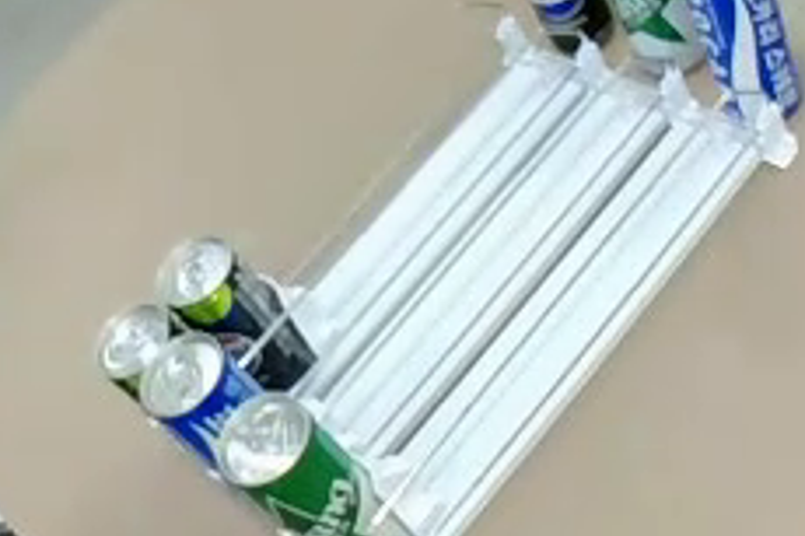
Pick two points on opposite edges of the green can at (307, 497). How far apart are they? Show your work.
Actual size ≈ 4.7 cm
Edge pixels: (281, 524), (348, 457)
Size in pixels = √((348 − 281)² + (524 − 457)²) = 95 px
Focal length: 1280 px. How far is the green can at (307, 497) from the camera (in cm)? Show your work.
Depth = focal length × actual size / size in pixels = 1280 × 4.7 / 95 = 63.3 cm
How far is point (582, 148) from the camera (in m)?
0.826
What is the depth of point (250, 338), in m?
0.757
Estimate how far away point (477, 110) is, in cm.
88.7
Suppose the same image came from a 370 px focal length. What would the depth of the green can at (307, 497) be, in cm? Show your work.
Depth = focal length × actual size / size in pixels = 370 × 4.7 / 95 = 18.3 cm
